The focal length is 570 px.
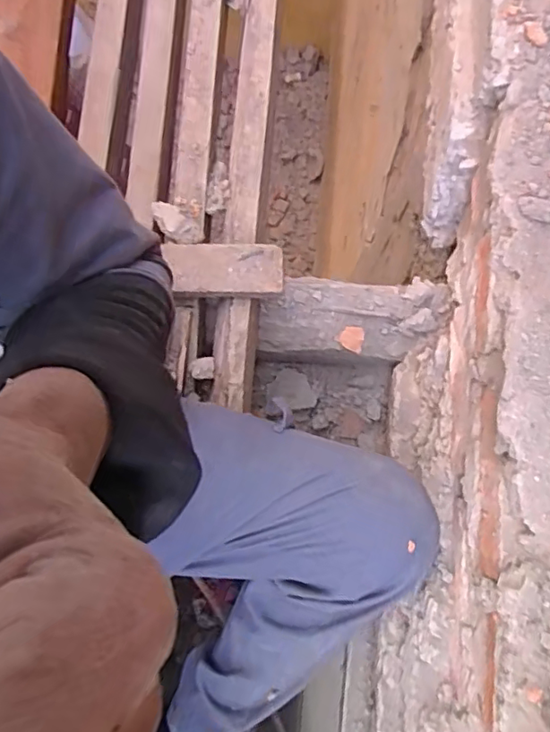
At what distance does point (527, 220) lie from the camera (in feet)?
1.756

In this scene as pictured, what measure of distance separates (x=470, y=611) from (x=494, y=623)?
40 mm

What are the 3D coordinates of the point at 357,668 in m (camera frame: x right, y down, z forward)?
(0.109, 0.400, 0.757)

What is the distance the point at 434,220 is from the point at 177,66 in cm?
39.0

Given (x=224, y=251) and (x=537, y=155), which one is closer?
(x=537, y=155)

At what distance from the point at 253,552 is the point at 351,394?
13.27 inches

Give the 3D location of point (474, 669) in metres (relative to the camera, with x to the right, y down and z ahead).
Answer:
(0.187, 0.286, 0.540)

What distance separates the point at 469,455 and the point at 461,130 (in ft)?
1.184

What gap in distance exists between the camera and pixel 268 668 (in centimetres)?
60.0

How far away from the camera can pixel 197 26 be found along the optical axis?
2.466 feet

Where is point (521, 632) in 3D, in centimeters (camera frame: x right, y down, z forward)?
(20.1, 21.7, 46.7)

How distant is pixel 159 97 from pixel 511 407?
57.6 centimetres

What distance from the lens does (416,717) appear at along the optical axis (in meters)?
0.597

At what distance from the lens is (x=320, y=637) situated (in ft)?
1.915

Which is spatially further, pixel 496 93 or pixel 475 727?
pixel 496 93

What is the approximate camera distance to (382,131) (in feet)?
5.344

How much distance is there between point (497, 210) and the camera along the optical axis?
0.559m

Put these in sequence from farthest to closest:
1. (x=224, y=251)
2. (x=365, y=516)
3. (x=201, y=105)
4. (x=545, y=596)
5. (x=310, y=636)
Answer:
(x=201, y=105), (x=224, y=251), (x=310, y=636), (x=365, y=516), (x=545, y=596)

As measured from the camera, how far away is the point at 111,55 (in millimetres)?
754

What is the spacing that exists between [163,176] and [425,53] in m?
0.794

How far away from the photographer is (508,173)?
0.548 m

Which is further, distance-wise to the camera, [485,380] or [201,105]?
[201,105]

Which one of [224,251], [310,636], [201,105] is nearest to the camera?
[310,636]
